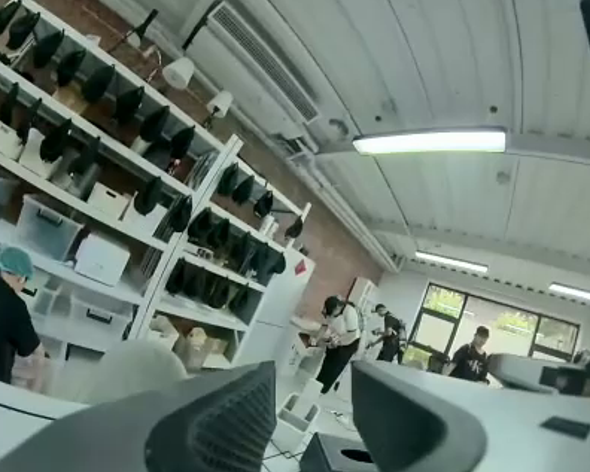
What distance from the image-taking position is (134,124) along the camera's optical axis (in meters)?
1.57

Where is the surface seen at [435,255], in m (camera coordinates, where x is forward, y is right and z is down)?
(3.530, 2.485, 0.321)

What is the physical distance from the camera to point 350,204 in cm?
420.8

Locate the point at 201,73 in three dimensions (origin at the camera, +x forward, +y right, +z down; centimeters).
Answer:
(200.9, -98.2, -169.0)

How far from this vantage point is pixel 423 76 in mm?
1425

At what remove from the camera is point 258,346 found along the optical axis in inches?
97.17

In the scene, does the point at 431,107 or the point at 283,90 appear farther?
the point at 283,90

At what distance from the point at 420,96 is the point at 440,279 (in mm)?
4311

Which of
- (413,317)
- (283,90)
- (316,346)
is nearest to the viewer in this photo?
(283,90)

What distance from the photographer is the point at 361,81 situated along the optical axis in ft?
5.86

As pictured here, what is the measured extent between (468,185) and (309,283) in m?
2.84

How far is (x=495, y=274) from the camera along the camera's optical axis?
358.2 centimetres

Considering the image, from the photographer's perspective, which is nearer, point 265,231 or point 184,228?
point 184,228

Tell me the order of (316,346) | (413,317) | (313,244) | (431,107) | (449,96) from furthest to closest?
1. (413,317)
2. (313,244)
3. (316,346)
4. (431,107)
5. (449,96)

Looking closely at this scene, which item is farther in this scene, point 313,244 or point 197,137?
point 313,244

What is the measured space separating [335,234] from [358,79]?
274.5 cm

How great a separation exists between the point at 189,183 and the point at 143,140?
2.375ft

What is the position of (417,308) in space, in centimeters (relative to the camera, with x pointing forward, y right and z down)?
(457.5, 282.7, 167.4)

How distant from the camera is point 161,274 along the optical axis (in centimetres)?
159.5

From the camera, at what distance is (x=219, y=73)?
197.9 centimetres

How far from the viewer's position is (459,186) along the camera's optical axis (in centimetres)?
228.2

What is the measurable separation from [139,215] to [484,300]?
595.9 cm

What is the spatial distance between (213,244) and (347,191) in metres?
2.65
